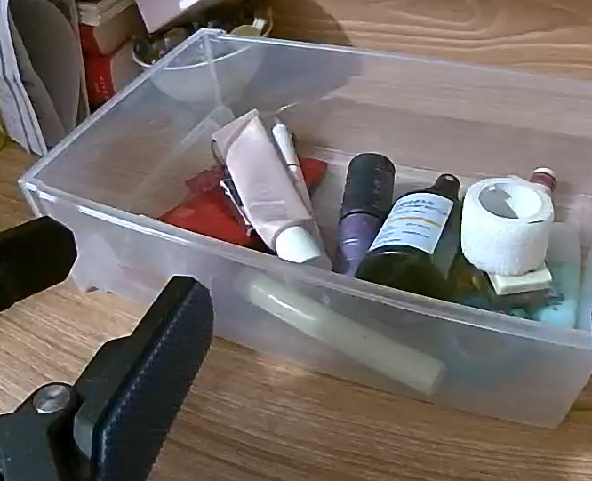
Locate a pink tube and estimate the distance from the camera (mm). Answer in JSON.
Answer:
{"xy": [268, 188], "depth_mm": 289}

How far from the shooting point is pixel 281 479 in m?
0.207

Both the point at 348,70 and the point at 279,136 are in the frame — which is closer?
the point at 348,70

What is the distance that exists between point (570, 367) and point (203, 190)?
0.233 meters

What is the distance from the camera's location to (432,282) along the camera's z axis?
0.703ft

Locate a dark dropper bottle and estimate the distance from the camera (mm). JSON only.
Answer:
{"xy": [414, 233], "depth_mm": 227}

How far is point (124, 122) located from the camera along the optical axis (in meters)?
0.288

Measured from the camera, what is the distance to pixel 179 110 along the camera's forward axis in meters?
0.328

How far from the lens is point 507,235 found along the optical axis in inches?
8.11

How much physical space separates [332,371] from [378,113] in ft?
0.511

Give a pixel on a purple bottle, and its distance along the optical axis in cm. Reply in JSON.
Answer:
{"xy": [363, 211], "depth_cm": 27.0}

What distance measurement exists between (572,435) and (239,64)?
0.279 m

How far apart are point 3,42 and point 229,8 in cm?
17.3

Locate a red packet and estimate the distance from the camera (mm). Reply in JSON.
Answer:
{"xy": [210, 220], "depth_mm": 287}

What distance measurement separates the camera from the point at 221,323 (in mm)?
247

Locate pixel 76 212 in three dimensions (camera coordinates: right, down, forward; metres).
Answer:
(-0.098, -0.009, 0.232)

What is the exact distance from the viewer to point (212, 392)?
9.53 inches

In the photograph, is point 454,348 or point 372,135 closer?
point 454,348

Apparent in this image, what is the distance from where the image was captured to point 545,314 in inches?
8.65

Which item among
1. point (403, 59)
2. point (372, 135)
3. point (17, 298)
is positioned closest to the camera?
point (17, 298)

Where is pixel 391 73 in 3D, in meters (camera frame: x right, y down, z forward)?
(0.052, -0.092, 0.288)
